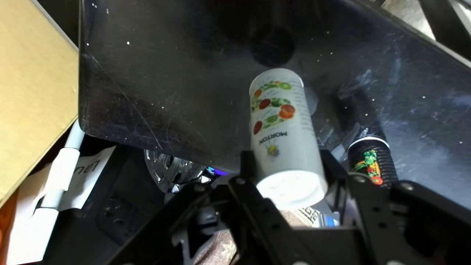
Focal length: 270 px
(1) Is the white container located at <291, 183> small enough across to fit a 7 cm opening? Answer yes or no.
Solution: Yes
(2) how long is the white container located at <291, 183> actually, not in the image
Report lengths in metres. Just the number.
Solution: 0.093
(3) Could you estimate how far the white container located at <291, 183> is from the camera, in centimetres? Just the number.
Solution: 14.6
